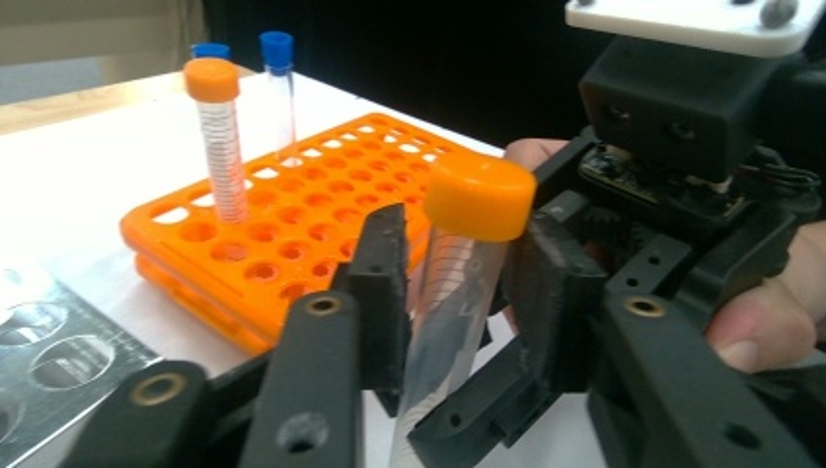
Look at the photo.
| the orange screw cap @ column 211, row 73 real width | 0.020 m |
| sensor-to-orange rack @ column 232, row 270 distance | 0.198 m |
| the orange-capped tube @ column 480, row 188 observed depth | 0.075 m |
